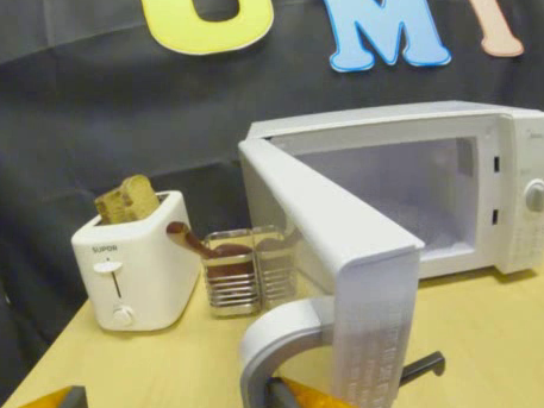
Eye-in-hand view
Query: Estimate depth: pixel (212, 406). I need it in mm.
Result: 356 millimetres
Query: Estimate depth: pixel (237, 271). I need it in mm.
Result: 533 millimetres
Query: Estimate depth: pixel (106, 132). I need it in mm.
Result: 774 millimetres
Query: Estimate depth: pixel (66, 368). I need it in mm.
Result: 406 millimetres
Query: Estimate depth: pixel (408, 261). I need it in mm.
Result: 122 millimetres
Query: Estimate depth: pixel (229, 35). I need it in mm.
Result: 805 millimetres
